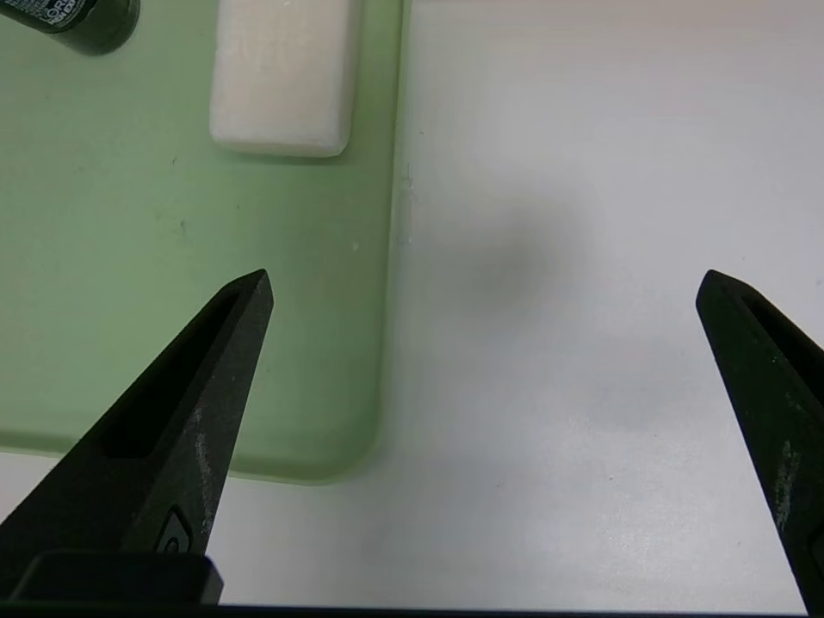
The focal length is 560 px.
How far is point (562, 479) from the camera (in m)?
0.246
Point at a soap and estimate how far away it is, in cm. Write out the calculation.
Position in the image: (286, 40)
Edges: (213, 69), (354, 80)
Apparent size = √((354 - 213)² + (80 - 69)²) = 141 px
Physical size ≈ 6.0 cm
Depth = focal length · physical size / apparent size = 560 · 6.0 / 141 = 23.8 cm
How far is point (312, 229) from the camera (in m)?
0.264
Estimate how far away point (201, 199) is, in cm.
27.2
